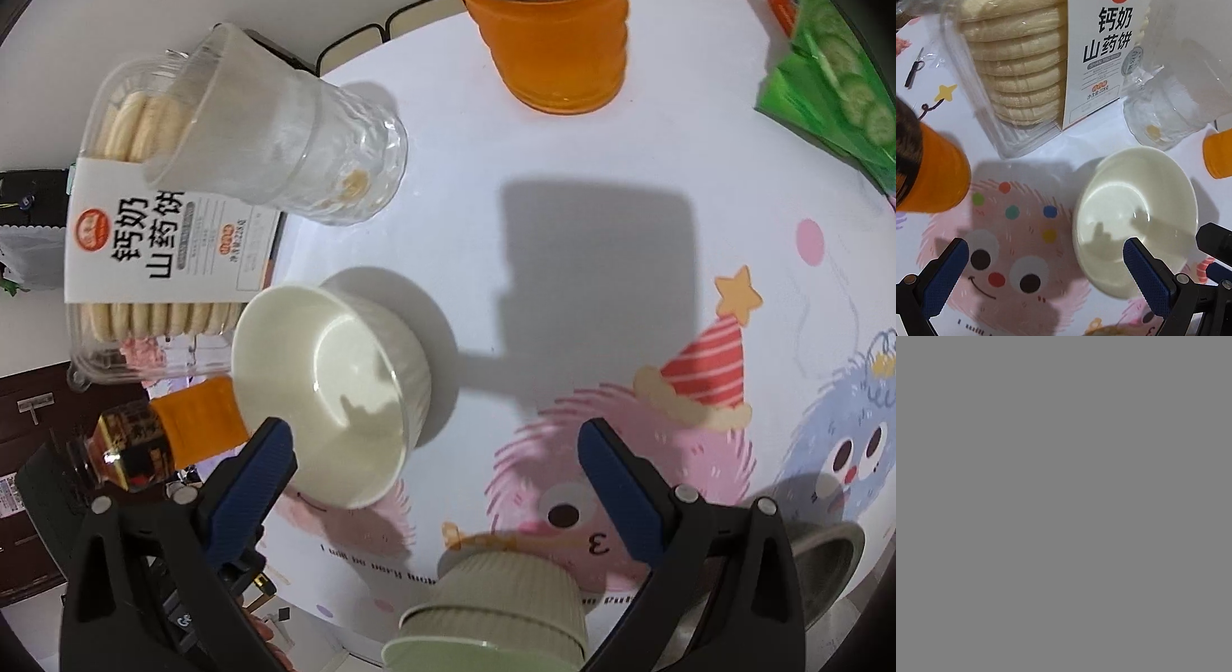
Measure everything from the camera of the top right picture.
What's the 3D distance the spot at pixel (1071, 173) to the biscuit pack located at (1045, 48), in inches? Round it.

4in

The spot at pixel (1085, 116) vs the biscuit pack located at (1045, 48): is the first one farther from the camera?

yes

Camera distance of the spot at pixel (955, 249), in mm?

80mm

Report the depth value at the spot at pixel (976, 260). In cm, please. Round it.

14cm

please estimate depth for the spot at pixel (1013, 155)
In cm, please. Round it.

17cm

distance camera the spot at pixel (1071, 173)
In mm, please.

176mm

